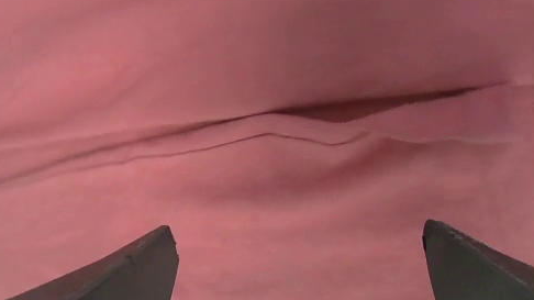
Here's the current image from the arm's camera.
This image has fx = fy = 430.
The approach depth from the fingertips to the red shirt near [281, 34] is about 9.1 centimetres.
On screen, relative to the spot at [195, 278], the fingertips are higher.
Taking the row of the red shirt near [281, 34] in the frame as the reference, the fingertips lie below it.
